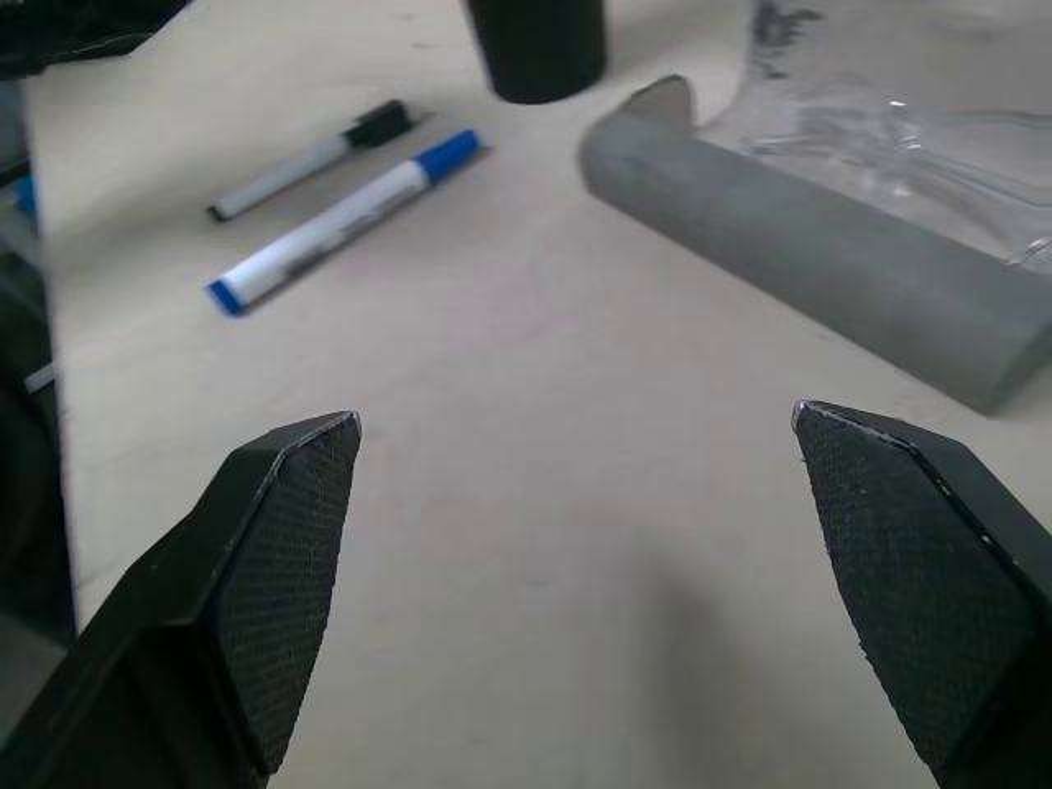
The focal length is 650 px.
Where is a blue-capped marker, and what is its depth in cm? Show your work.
Location: (257, 275)
Endpoints: (219, 302), (474, 133)
Size in pixels = sqrt((474 - 219)^2 + (302 - 133)^2) = 306 px
Physical size ≈ 13.0 cm
Distance = focal length * physical size / size in pixels = 650 * 13.0 / 306 = 27.6 cm
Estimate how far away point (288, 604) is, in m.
0.072
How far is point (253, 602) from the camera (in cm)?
6.5
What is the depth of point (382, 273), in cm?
24.7
